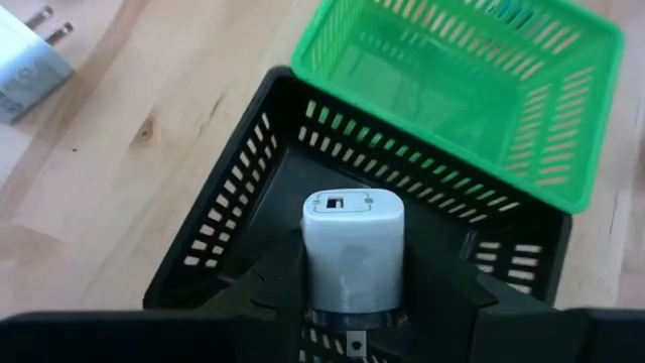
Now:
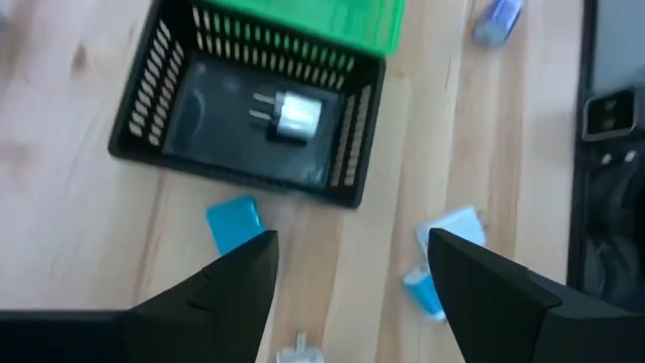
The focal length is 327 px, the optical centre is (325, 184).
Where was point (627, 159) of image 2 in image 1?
out of view
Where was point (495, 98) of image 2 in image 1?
out of view
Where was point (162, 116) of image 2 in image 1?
[231, 228]
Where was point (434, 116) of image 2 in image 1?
[590, 276]
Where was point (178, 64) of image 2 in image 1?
[268, 157]
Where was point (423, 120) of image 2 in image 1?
[574, 280]
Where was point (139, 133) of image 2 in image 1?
[195, 263]
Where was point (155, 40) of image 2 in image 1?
[251, 137]
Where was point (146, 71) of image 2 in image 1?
[228, 179]
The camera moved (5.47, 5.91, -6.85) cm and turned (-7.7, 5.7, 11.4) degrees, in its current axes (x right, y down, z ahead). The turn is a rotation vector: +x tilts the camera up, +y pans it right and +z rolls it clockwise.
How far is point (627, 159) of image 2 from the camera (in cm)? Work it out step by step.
Same point in image 1: out of view, so can't triangulate
Estimated depth ≈ 30.0 cm
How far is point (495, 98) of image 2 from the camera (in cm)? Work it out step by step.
Same point in image 1: out of view, so can't triangulate
Estimated depth ≈ 31.3 cm
